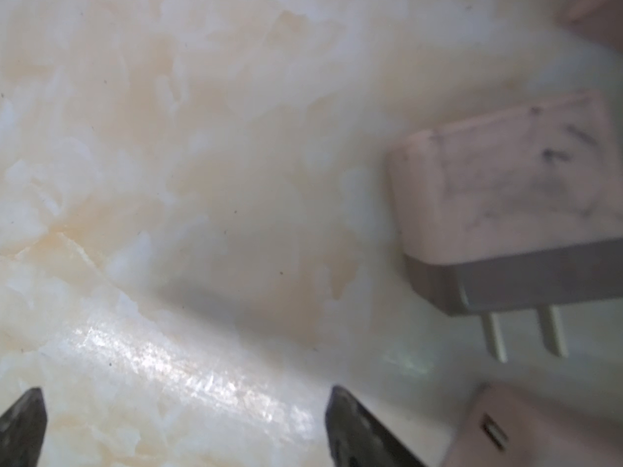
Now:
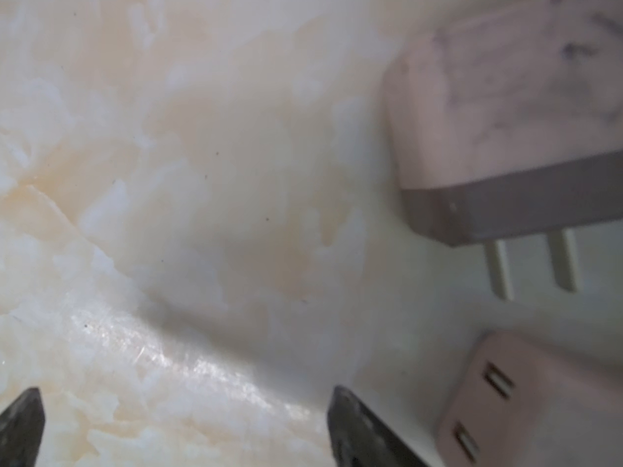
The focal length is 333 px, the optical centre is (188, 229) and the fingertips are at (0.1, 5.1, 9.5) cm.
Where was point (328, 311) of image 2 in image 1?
[338, 359]
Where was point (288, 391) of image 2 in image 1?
[300, 432]
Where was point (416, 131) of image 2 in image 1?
[416, 211]
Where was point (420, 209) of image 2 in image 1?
[421, 276]
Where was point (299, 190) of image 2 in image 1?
[311, 248]
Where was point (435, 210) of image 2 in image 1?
[435, 283]
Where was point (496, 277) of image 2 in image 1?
[491, 341]
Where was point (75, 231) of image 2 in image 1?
[102, 276]
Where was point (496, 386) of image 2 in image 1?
[493, 437]
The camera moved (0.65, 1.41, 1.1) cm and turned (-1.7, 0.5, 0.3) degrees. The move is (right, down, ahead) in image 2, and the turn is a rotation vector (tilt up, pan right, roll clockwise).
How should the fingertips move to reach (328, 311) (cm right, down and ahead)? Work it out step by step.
In image 1: (338, 359)
Lens distortion: small, but non-square pixels can throw off triangulation
Depth by eye ≈ 10.7 cm
Right of the camera = (x - centre x) · depth / focal length = (328 - 188) · 10.7 / 333 = 4.5 cm
Down from the camera = (y - centre y) · depth / focal length = (311 - 229) · 10.7 / 333 = 2.6 cm
From the fingertips = (right, down, depth) - fingertips = (4.5, 2.6, 10.7) - (0.1, 5.1, 9.5) = (4.4, -2.5, 1.2) cm
Between the fingers? no
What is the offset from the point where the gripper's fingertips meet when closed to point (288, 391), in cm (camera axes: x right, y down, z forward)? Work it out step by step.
In image 1: (300, 432)
Lens distortion: small, but non-square pixels can throw off triangulation
Depth by eye ≈ 11.3 cm
Right of the camera ≈ 3.4 cm
Down from the camera ≈ 5.1 cm
From the fingertips = (right, down, depth) - fingertips = (3.4, 5.1, 11.3) - (0.1, 5.1, 9.5) = (3.3, 0.0, 1.8) cm
Between the fingers? no
